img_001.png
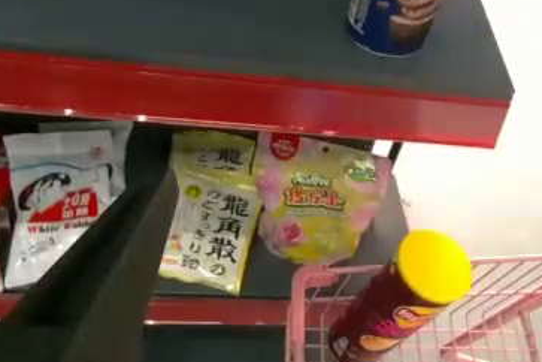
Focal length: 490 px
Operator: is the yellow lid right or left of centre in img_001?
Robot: right
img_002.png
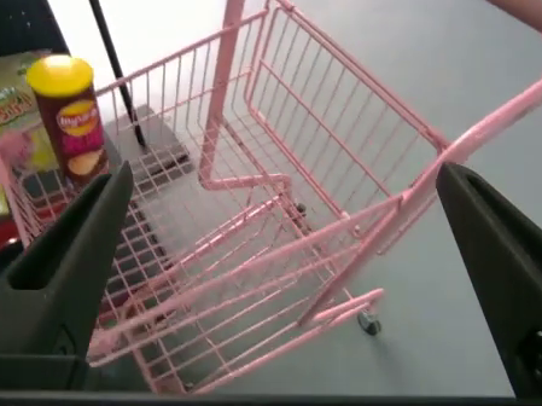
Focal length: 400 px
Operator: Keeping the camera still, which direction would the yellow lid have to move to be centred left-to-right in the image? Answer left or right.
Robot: right
